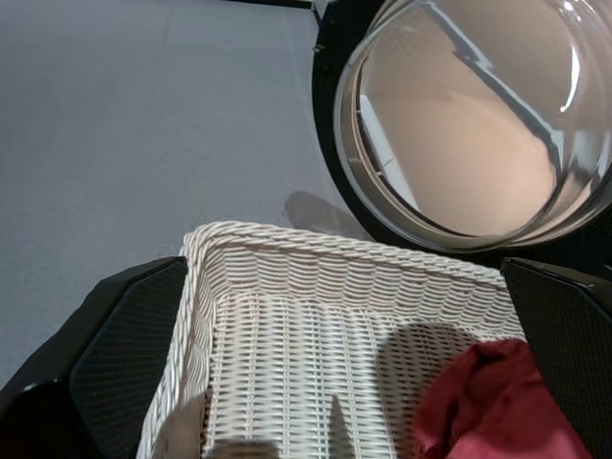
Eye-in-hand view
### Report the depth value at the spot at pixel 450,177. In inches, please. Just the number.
14.0

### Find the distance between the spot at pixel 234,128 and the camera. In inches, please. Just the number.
39.2

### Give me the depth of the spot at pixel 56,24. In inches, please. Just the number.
49.0

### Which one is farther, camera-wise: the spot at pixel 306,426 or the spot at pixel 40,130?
spot at pixel 40,130

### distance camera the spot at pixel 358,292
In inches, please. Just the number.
11.9

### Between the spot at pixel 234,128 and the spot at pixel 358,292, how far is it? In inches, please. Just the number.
31.4

